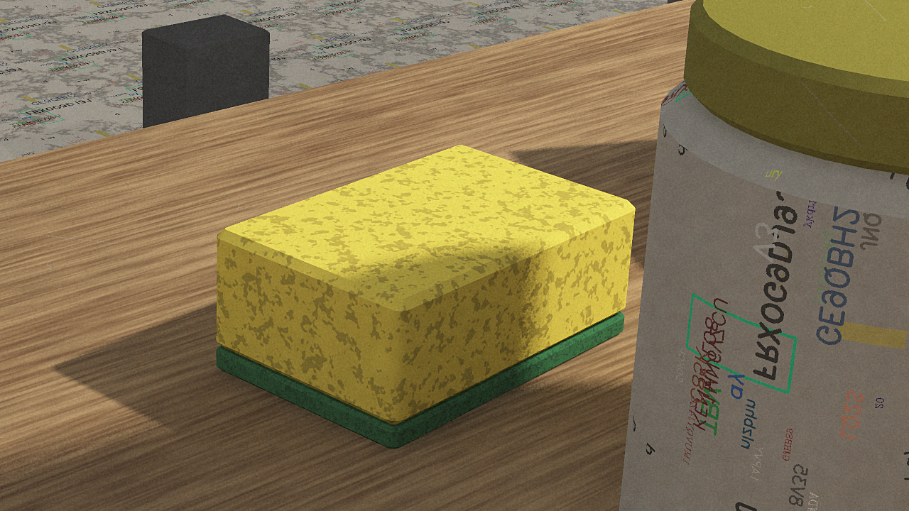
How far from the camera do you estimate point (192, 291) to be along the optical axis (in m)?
0.517

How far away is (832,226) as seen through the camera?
29.0 centimetres

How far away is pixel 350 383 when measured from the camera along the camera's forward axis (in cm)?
44.2

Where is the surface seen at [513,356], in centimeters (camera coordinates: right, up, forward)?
(1.5, -2.5, 46.7)

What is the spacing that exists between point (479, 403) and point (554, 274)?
0.126 feet

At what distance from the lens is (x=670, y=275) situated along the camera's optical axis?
0.319 m

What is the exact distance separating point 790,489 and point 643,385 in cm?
3.7

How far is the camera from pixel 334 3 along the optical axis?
4.221 m

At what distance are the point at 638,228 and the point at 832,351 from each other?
0.923 ft

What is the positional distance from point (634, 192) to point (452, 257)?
0.167m

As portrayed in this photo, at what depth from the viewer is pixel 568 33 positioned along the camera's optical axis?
77.2cm

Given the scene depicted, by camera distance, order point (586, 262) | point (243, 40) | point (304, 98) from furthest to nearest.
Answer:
point (243, 40)
point (304, 98)
point (586, 262)

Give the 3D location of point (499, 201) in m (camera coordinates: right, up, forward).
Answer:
(0.012, 0.014, 0.486)

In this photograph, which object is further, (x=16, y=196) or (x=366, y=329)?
(x=16, y=196)

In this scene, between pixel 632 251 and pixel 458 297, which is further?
pixel 632 251

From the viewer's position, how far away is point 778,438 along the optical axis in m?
0.307

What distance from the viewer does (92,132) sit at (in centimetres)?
335.2
